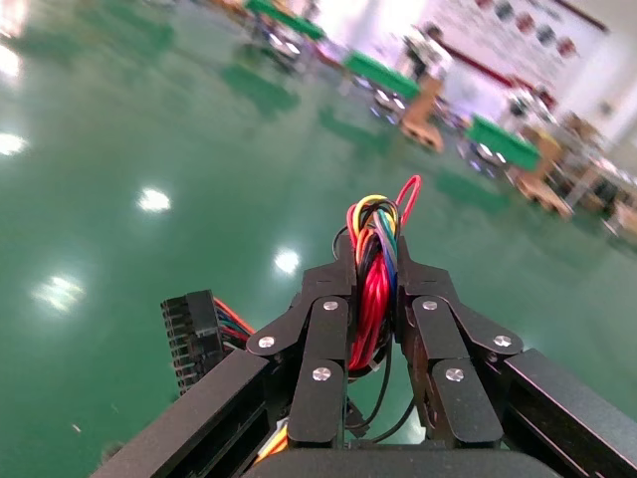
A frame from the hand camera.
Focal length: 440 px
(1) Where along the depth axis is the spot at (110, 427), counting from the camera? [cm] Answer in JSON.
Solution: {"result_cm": 135.6}
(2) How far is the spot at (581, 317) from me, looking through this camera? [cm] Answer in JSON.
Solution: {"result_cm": 294.3}
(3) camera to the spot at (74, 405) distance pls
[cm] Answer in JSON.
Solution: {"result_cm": 137.0}
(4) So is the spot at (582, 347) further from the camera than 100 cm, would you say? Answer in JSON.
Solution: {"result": true}
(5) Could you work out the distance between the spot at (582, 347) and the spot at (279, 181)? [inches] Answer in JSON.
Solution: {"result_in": 87.9}
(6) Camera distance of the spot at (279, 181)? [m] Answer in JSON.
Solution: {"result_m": 2.871}
